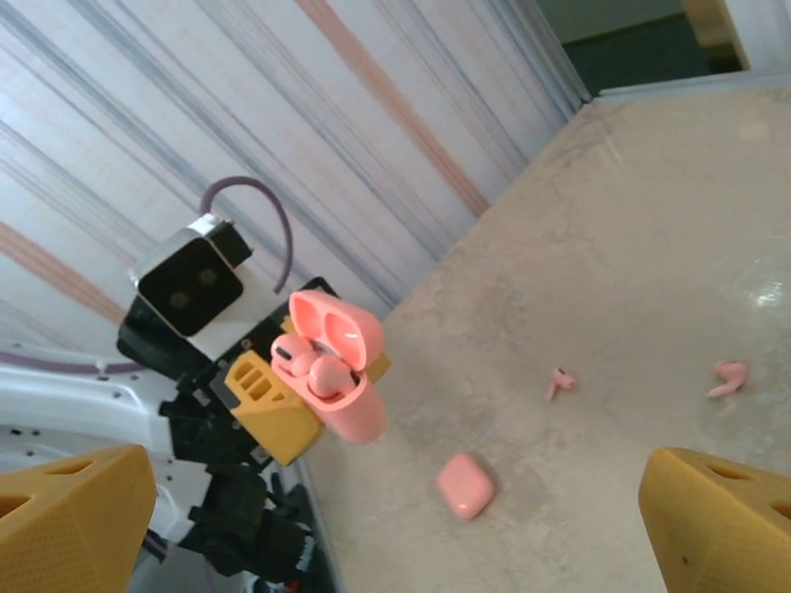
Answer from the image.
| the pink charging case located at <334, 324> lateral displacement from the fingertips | Left 24 millimetres |
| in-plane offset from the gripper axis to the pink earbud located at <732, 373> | Right 246 millimetres, down 139 millimetres |
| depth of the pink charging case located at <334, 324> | 186 millimetres |
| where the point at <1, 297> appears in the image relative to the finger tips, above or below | Above |
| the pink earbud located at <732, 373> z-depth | 354 millimetres |
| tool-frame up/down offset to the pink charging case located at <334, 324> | Down 22 millimetres |
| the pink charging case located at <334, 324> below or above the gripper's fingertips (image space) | Above |
